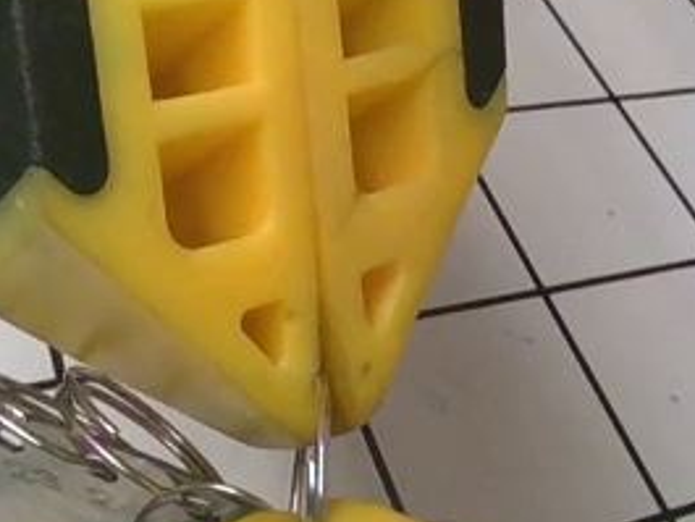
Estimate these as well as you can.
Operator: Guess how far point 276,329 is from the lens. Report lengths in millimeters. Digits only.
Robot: 96
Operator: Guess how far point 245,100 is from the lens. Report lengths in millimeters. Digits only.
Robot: 90
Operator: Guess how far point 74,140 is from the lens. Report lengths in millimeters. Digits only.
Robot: 79
